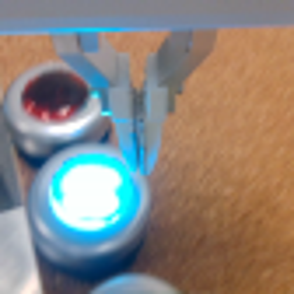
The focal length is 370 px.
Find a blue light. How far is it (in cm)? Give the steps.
Location: (89, 190)
Endpoints: (50, 192), (131, 192)
Apparent span = 131 − 50 = 81 px
Physical span ≈ 4.3 cm
Depth = focal length × physical span ÷ apparent span = 370 × 4.3 ÷ 81 = 19.6 cm
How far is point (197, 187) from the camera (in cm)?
25.1
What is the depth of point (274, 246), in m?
0.232
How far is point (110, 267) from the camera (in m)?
0.202
